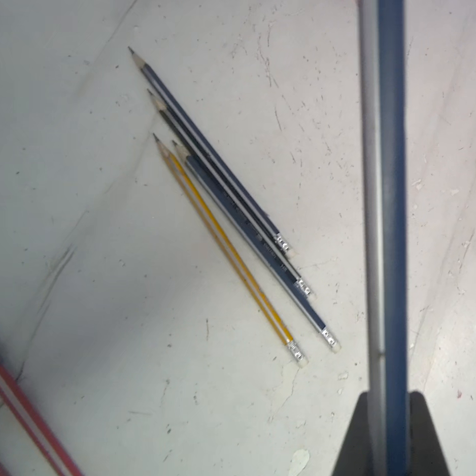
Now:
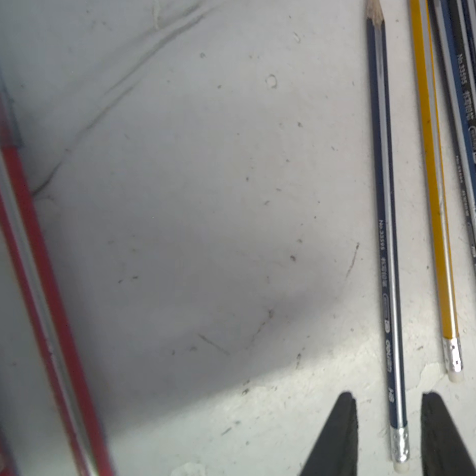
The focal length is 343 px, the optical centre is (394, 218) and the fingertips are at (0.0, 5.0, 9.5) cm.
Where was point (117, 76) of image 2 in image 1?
[39, 304]
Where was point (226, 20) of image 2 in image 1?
[85, 248]
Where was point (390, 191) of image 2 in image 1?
[214, 281]
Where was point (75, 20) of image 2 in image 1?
[10, 289]
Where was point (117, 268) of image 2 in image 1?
[71, 398]
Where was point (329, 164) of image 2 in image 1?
[170, 286]
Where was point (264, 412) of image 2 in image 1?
[185, 438]
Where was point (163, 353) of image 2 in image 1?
[112, 430]
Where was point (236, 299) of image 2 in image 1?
[144, 382]
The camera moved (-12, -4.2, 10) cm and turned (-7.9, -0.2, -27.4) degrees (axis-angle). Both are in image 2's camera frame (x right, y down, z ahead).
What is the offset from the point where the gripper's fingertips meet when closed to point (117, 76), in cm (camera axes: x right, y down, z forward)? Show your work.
Same point in image 1: (39, 304)
Lens distortion: small
Corrected for the turn = (39, 304) rotated by (7.9, 0.2, 27.4) degrees = (50, 85)
Parallax in x = 50 - 117 = -67 px
Pixels from centre = 50 - 394 = -344 px
Depth = (focal length × move right - pixels from centre × move ahead) / parallax = (343 × (-12) - (-344) × 10) / (-67) = (-4116 - (-3440)) / (-67) = -676 / (-67) = 10.1 cm
Right of the camera ≈ -8.2 cm
Down from the camera ≈ -3.9 cm
From the fingertips = (right, down, depth) - fingertips = (-8.2, -3.9, 10.1) - (0.0, 5.0, 9.5) = (-8.2, -8.9, 0.6) cm
Between the fingers? no
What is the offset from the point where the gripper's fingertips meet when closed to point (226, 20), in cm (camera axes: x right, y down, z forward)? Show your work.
Same point in image 1: (85, 248)
Lens distortion: small
Corrected for the turn = (85, 248) rotated by (7.9, 0.2, 27.4) degrees = (111, 54)
Parallax in x = 111 - 226 = -115 px
Pixels from centre = 111 - 394 = -283 px
Depth = (focal length × move right - pixels from centre × move ahead) / parallax = (343 × (-12) - (-283) × 10) / (-115) = (-4116 - (-2830)) / (-115) = -1286 / (-115) = 11.2 cm
Right of the camera ≈ -5.5 cm
Down from the camera ≈ -6.1 cm
From the fingertips = (right, down, depth) - fingertips = (-5.5, -6.1, 11.2) - (0.0, 5.0, 9.5) = (-5.5, -11.1, 1.7) cm
Between the fingers? no
